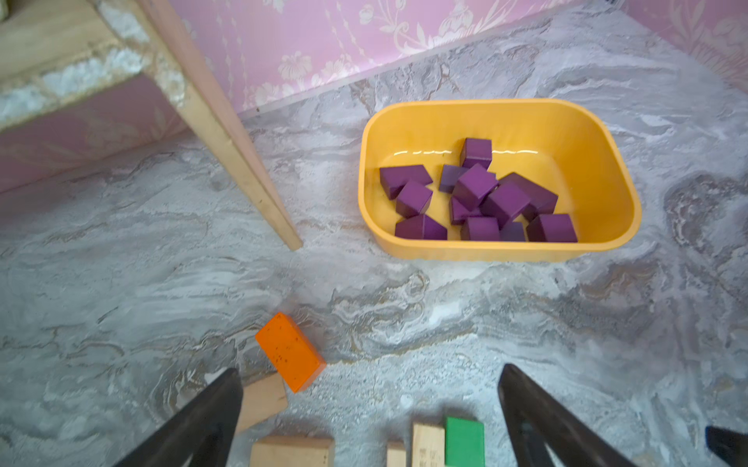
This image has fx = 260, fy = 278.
[request] to reach the orange block at [297, 360] do the jaws go right? Return a boolean.
[reply] False
[request] to reach the green block at [463, 436] do the jaws go right? Return a boolean.
[reply] True
[request] to reach the small purple brick at [551, 227] do the jaws go right? Return a boolean.
[reply] True
[request] to reach the yellow storage bin at [554, 143] do the jaws go right? Return a boolean.
[reply] True
[request] In camera terms, does the TCP go up or down to point at the green block at [463, 436]?
[reply] To point right at the green block at [463, 436], the image-frame shift for the gripper is down.
[request] Looking at this photo, what's the depth of the small purple brick at [551, 227] in cm? No need to be exact.
[reply] The z-distance from the camera to the small purple brick at [551, 227] is 26 centimeters.
[request] If the gripper moves 50 centimeters in the direction it points, is it still short of the yellow storage bin at [554, 143], or not? Return a boolean.
[reply] False
